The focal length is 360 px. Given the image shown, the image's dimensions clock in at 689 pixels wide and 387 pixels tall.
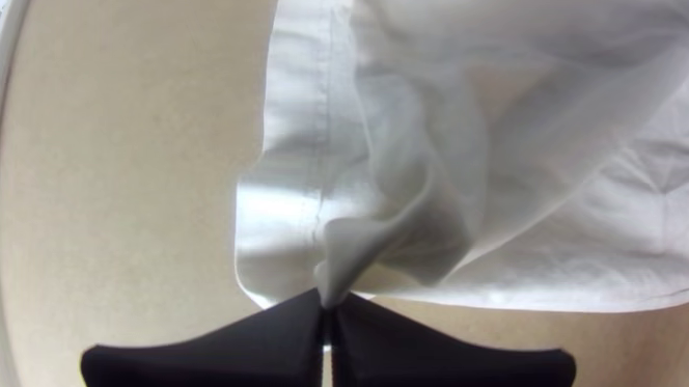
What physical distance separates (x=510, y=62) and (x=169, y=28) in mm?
176

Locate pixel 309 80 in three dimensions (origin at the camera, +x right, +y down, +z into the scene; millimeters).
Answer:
(-14, -47, 142)

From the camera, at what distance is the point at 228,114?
0.155m

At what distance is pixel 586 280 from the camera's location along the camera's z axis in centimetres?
11.8

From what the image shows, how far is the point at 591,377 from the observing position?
0.119 metres

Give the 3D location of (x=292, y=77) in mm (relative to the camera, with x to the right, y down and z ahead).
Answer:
(-22, -50, 146)

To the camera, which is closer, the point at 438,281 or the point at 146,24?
the point at 438,281

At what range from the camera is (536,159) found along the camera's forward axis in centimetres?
12.3

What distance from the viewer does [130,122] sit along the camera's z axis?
0.162m

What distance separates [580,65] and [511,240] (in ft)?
0.287

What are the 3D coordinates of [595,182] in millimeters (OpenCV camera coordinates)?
(102, -5, 120)

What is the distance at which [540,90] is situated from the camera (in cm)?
12.8

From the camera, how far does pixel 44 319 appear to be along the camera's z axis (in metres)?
0.149

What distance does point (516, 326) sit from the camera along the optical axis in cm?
12.7

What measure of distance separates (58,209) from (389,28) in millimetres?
202

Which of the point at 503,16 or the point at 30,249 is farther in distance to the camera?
the point at 30,249

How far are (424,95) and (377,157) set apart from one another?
31 mm

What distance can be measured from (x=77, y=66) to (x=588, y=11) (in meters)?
0.302

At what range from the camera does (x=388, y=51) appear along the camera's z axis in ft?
0.452

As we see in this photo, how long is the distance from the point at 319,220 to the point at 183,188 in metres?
0.069
